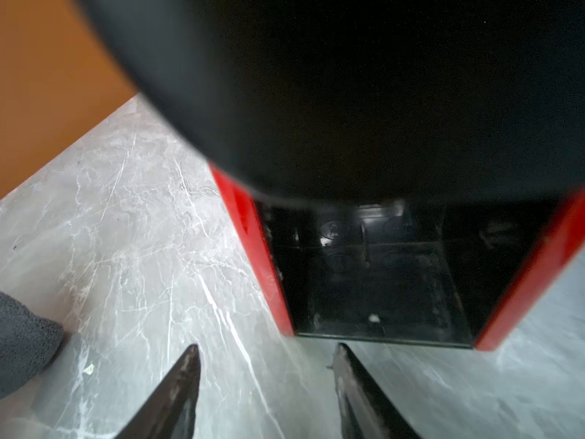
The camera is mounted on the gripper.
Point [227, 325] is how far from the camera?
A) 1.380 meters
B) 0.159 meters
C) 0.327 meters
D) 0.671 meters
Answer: B)
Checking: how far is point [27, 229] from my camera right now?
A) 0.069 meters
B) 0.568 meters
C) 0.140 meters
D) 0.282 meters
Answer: D)
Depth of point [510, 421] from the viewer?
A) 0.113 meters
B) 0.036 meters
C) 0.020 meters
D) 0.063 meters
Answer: A)
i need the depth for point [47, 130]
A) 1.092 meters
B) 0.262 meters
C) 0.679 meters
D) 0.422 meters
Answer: D)
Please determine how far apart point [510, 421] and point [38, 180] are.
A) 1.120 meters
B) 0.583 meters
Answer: B)
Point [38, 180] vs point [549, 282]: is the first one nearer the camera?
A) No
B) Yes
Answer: A)
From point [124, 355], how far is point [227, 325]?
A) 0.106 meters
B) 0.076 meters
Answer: B)
